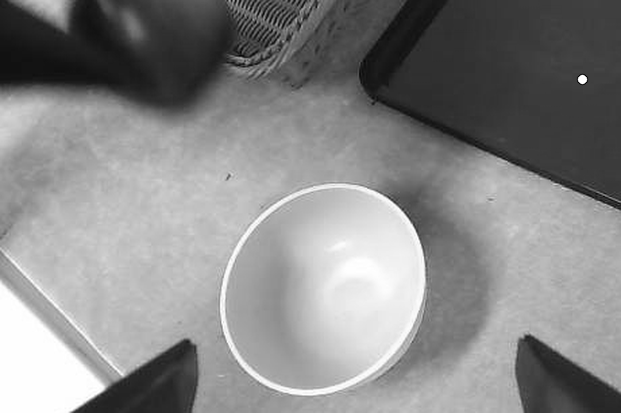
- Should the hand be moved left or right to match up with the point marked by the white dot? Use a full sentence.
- Relative to the end effector, the point marked by the white dot falls on the right.
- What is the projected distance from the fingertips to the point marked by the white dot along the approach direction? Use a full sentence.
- Only counting the approach direction, the point marked by the white dot is forward of the fingertip plane by 28.6 cm.
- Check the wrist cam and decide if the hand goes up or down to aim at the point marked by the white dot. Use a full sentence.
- Aiming the end effector at the point marked by the white dot requires, in the camera image, a move up.
